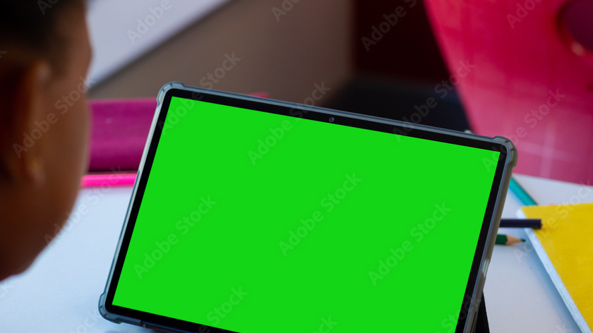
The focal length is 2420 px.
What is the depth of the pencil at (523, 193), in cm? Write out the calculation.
Edges: (511, 176), (536, 205)
True size across the line of sight ≈ 2.6 cm
Size in pixels = √((536 − 511)² + (205 − 176)²) = 38 px
Distance from the camera = focal length × true size / size in pixels = 2420 × 2.6 / 38 = 165.6 cm
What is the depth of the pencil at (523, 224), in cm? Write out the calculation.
Edges: (499, 223), (542, 223)
True size across the line of sight ≈ 2.8 cm
Size in pixels = 542 − 499 = 43 px
Distance from the camera = focal length × true size / size in pixels = 2420 × 2.8 / 43 = 157.6 cm
